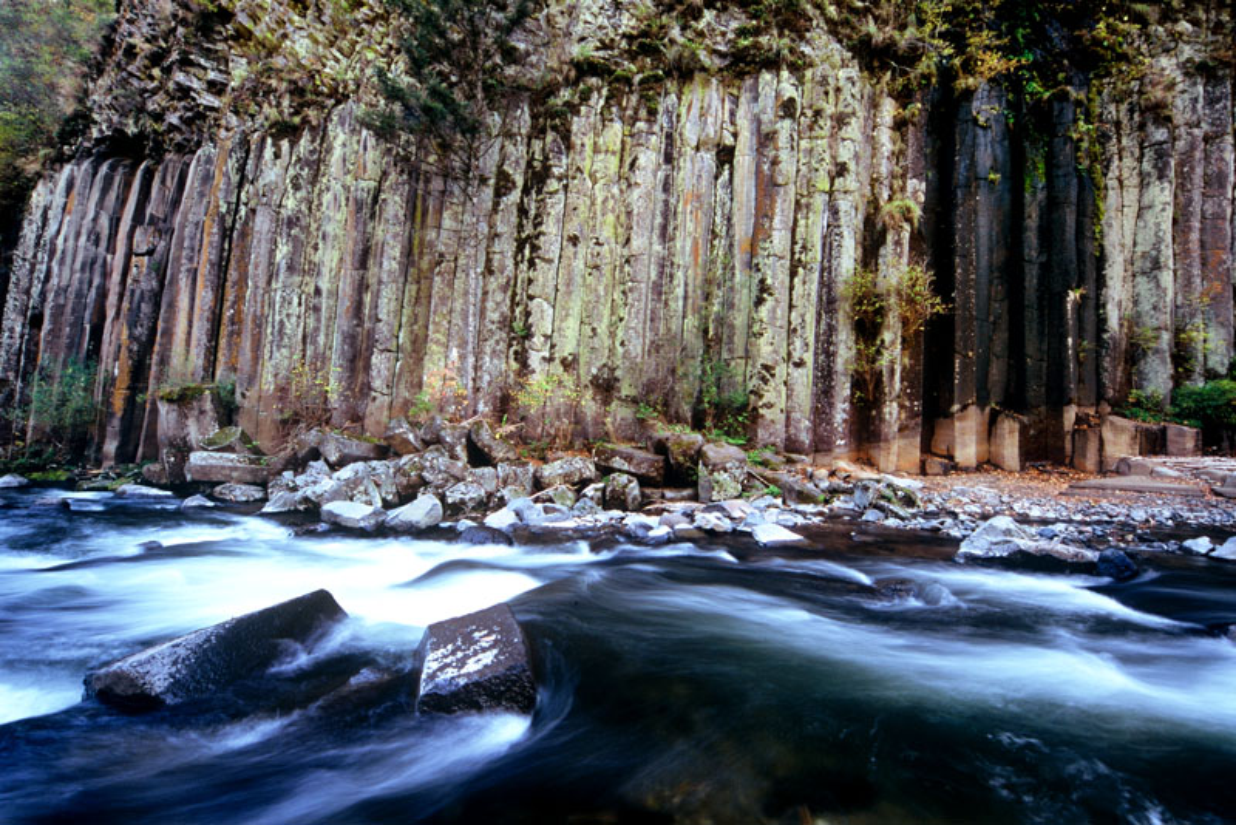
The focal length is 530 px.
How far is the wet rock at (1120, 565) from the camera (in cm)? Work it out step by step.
Opposite edges: (1096, 567), (1138, 567)
Actual size ~ 31.2 cm
Size in pixels = 1138 - 1096 = 42 px
Distance = focal length * actual size / size in pixels = 530 * 31.2 / 42 = 393.7 cm
